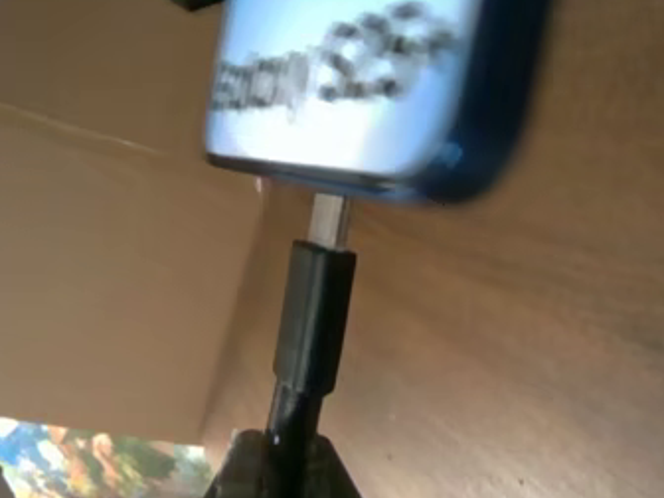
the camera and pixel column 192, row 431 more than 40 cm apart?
yes

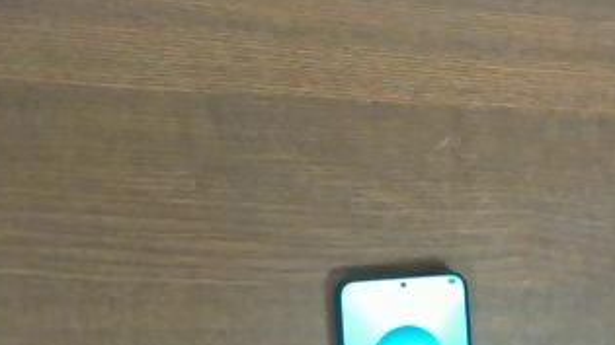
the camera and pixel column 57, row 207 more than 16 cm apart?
yes

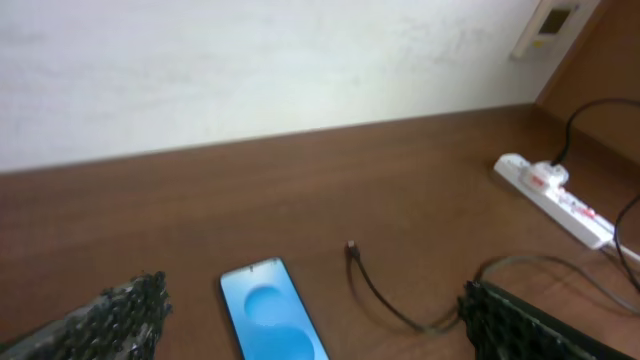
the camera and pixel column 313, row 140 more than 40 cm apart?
yes

